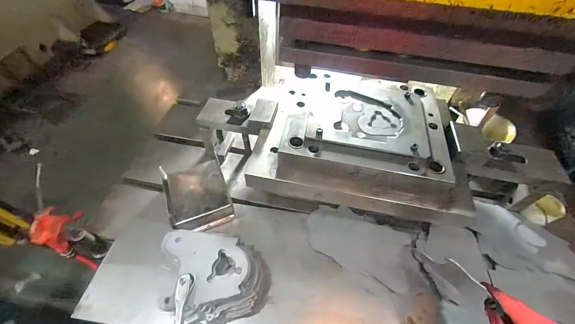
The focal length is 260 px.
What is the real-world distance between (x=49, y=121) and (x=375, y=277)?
273.8cm

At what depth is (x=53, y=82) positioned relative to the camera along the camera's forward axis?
212.7 cm

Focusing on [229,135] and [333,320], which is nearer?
[333,320]

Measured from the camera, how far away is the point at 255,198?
639mm

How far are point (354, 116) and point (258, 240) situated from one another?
13.32 inches

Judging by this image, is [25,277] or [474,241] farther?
[25,277]

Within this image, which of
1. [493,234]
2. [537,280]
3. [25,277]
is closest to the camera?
[537,280]

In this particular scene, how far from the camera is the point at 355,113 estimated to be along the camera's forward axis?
0.55 meters

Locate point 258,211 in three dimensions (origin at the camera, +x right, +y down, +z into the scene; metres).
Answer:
(-0.070, 0.119, 0.617)

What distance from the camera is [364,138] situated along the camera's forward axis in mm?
505

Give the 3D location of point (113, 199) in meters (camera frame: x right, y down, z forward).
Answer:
(-0.430, 0.092, 0.642)

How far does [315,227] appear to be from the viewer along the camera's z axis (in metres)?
0.58

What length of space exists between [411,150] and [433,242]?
0.23 metres

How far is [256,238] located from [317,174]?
0.685ft

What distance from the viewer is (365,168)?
482 mm

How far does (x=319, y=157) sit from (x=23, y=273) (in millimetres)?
1627

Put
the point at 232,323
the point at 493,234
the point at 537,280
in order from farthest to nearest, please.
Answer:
the point at 493,234
the point at 537,280
the point at 232,323

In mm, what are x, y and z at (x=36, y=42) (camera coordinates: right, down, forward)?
(-1872, -889, 1936)

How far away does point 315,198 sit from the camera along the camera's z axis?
51.1cm

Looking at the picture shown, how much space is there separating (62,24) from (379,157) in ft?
9.14

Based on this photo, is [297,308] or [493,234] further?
[493,234]

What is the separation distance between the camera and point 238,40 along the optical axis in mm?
803

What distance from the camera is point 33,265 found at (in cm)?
127.3
